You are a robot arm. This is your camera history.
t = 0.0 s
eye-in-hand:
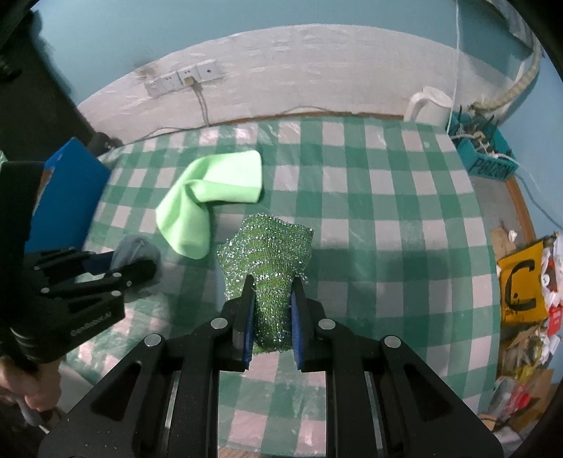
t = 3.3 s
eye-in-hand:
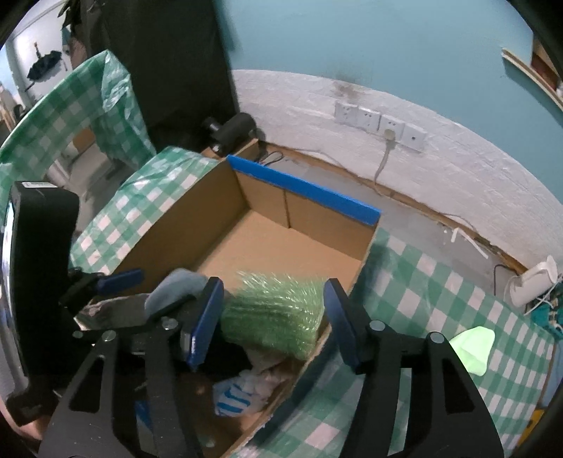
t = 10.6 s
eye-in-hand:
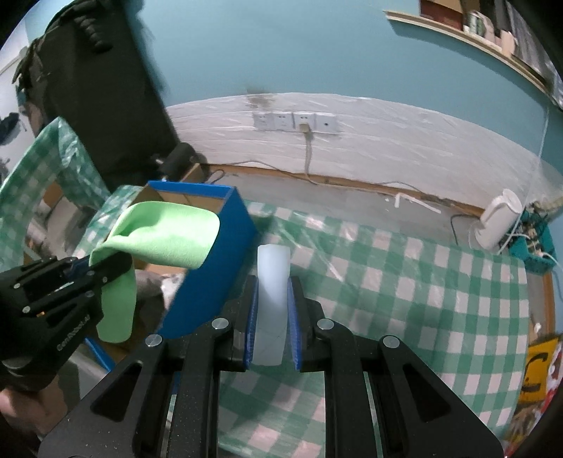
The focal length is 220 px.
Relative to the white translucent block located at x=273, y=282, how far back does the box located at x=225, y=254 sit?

Roughly 18.3 centimetres.

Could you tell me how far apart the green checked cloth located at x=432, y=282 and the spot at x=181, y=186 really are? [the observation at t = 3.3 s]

Roughly 50.7 centimetres.

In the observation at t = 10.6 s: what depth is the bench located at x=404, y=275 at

Roughly 29.4 centimetres.

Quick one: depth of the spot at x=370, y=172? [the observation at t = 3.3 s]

Roughly 81.1 centimetres.

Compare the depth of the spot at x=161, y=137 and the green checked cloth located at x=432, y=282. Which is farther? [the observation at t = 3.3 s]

The spot at x=161, y=137.

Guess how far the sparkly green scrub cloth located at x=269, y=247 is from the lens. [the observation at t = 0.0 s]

Roughly 12.8 centimetres.

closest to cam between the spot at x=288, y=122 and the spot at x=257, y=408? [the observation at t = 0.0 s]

The spot at x=257, y=408.

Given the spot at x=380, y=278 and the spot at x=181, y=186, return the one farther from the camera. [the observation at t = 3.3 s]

The spot at x=181, y=186.

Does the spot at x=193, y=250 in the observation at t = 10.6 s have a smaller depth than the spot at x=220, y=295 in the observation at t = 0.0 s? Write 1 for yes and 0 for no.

1

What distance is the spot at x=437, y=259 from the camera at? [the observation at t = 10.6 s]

Roughly 28.6 centimetres.

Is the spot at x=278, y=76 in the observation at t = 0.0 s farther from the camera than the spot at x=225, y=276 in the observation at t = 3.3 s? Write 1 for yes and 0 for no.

1

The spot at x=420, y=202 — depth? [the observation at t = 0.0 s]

Roughly 21.5 centimetres.

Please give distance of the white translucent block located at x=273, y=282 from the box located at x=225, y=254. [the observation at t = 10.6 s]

Roughly 19.4 centimetres.

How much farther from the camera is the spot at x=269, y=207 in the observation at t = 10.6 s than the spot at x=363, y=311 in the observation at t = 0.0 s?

21.4 centimetres.

